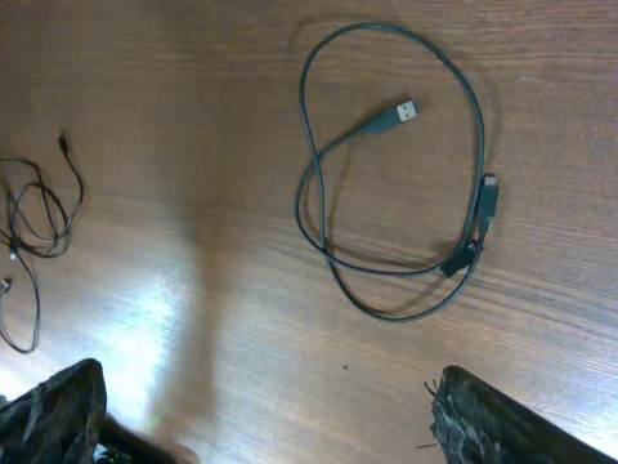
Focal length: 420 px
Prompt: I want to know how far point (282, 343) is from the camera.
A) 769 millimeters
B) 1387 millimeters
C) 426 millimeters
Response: C) 426 millimeters

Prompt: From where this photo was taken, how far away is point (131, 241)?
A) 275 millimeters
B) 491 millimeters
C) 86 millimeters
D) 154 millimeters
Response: B) 491 millimeters

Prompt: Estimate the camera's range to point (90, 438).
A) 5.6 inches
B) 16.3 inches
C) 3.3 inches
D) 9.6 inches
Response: C) 3.3 inches

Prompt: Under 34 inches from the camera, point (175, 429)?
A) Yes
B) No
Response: A) Yes

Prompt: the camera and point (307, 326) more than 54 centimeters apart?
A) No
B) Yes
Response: A) No

